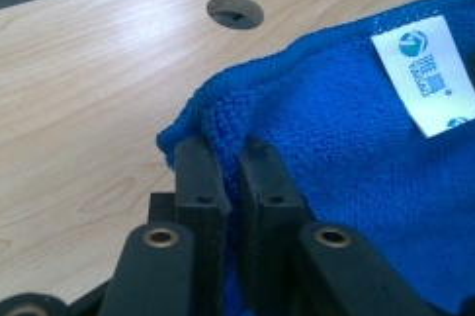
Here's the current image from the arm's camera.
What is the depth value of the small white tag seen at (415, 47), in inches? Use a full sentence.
Along the camera's viewing axis, the small white tag seen at (415, 47) is 5.0 in out.
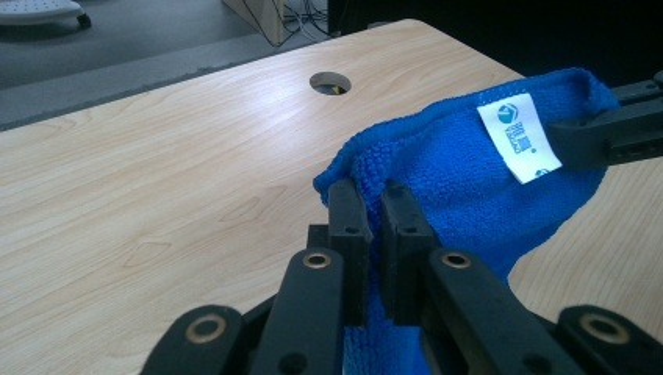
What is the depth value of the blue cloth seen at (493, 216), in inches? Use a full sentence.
Along the camera's viewing axis, the blue cloth seen at (493, 216) is 4.8 in out.
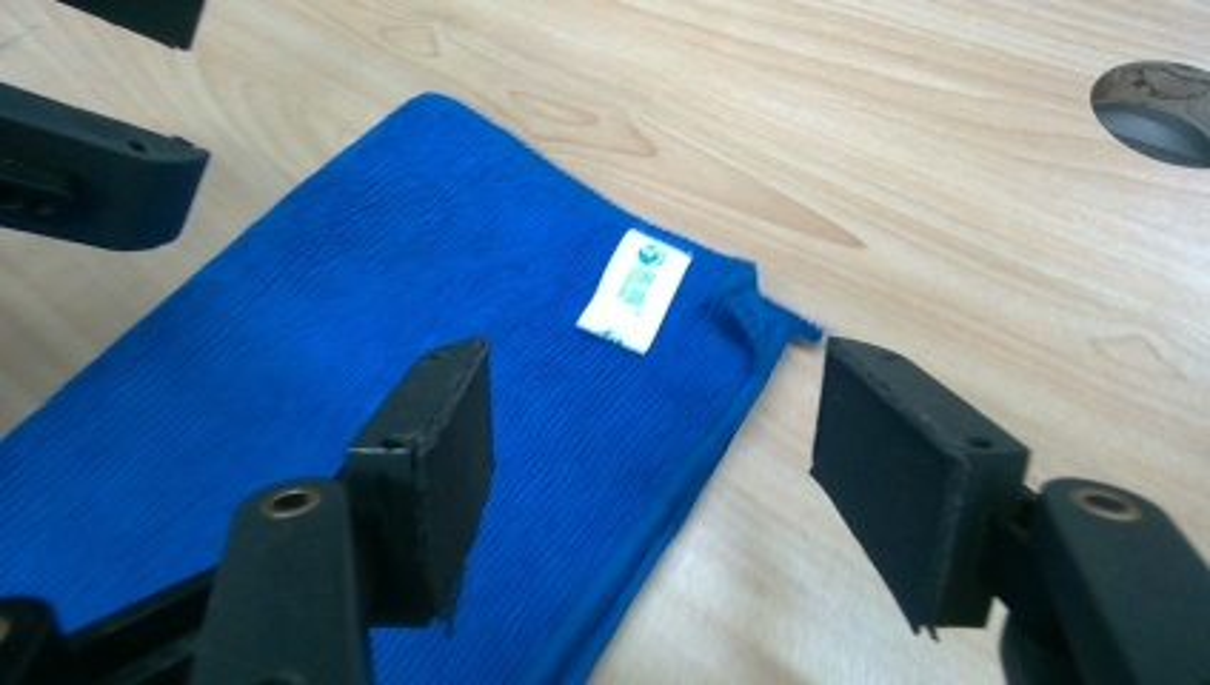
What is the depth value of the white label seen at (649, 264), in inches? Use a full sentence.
Along the camera's viewing axis, the white label seen at (649, 264) is 6.9 in out.
